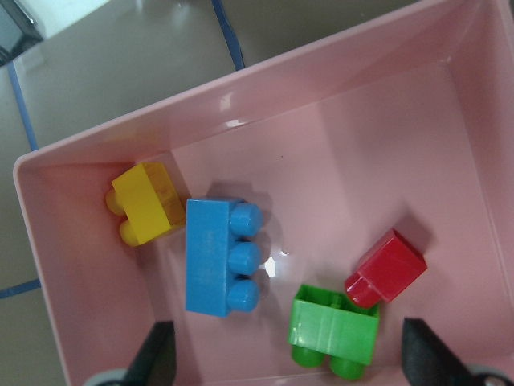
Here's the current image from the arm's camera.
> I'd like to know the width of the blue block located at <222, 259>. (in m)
My estimate is 0.061 meters.
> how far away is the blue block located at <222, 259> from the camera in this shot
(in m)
Maybe 0.299 meters.
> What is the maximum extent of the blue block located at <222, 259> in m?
It comes to about 0.097 meters.
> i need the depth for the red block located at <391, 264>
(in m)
Around 0.260 meters.
